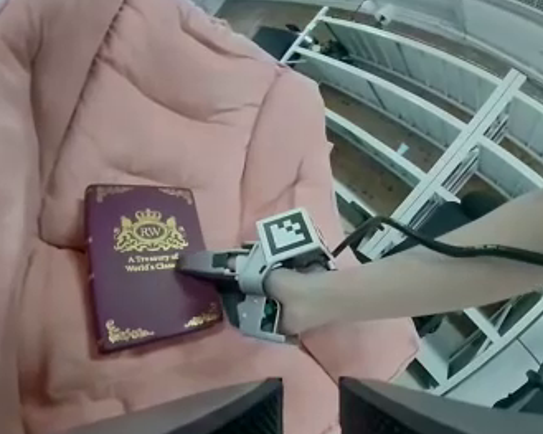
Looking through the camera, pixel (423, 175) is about 143.9 cm away.
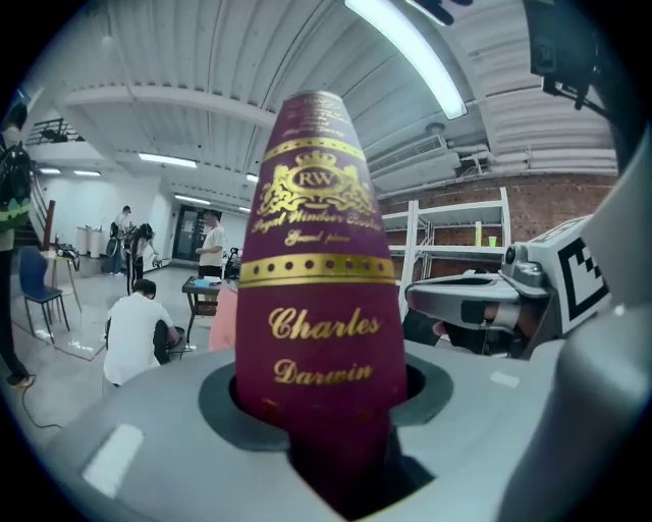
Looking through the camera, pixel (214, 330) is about 60.9 cm away.
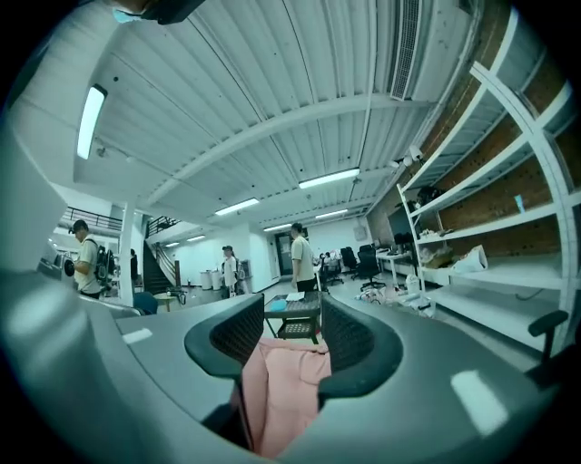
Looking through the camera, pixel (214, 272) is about 481.8 cm away.
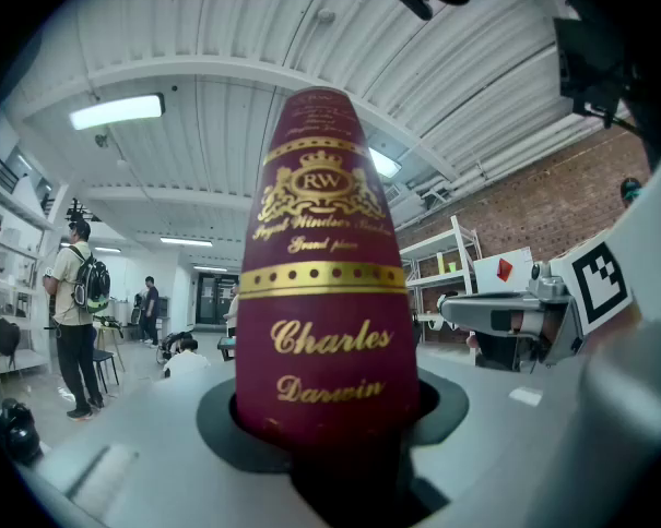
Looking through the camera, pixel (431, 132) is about 132.8 cm away.
